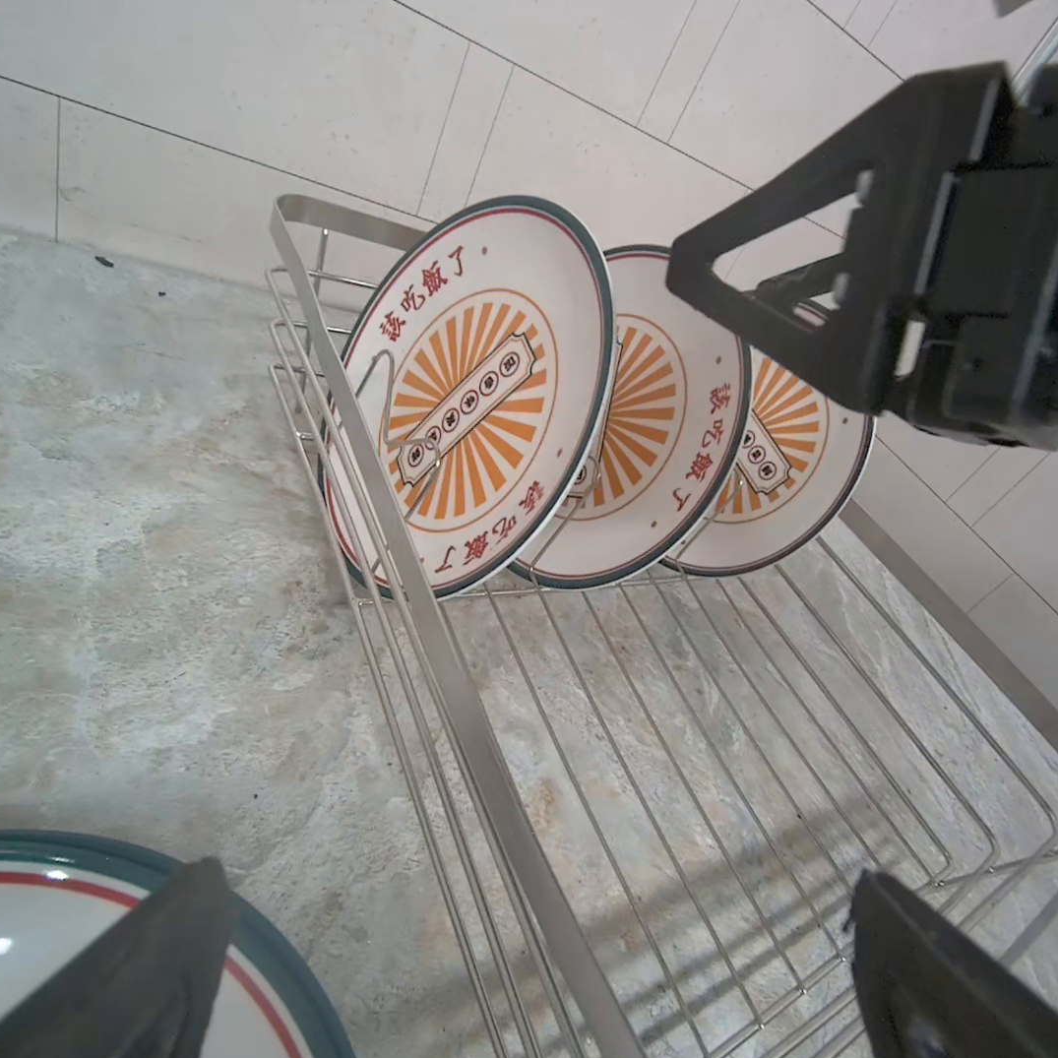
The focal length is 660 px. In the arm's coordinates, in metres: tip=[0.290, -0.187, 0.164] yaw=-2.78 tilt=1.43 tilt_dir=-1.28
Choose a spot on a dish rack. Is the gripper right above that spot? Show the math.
Dish rack: at (672, 748)
Going straight down, the gripper lands: below the image
Error right in the image ~ 0.152 m
Error up in the image ~ 0.171 m
Image right, in the arm's axes = (cos(yaw), sin(yaw)) = (cos(-2.78), sin(-2.78)) = (-0.935, -0.354)
Image up, in the arm's axes = (-sin(yaw), cos(yaw)) = (0.354, -0.935)
Move = error right * image right + error up * image up = 0.152 * (-0.935, -0.354) + 0.171 * (0.354, -0.935) = (-0.082, -0.214) m
New position = tip + move = (0.290, -0.187) + (-0.082, -0.214) = (0.208, -0.401) m
Length of the move = sqrt((-0.082)**2 + (-0.214)**2) = 0.229 m
Lined up (within 0.02 m)? 0.229 >= 0.02, so no
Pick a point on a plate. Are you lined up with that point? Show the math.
Plate: at (646, 486)
Going straight down, the gripper lands: below the image
Error right in the image ~ 0.092 m
Error up in the image ~ 0.238 m
Image right, in the arm's axes = (cos(yaw), sin(yaw)) = (cos(-2.78), sin(-2.78)) = (-0.935, -0.354)
Image up, in the arm's axes = (-sin(yaw), cos(yaw)) = (0.354, -0.935)
Move = error right * image right + error up * image up = 0.092 * (-0.935, -0.354) + 0.238 * (0.354, -0.935) = (-0.002, -0.255) m
New position = tip + move = (0.290, -0.187) + (-0.002, -0.255) = (0.288, -0.442) m
Length of the move = sqrt((-0.002)**2 + (-0.255)**2) = 0.255 m
Lined up (within 0.02 m)? 0.255 >= 0.02, so no
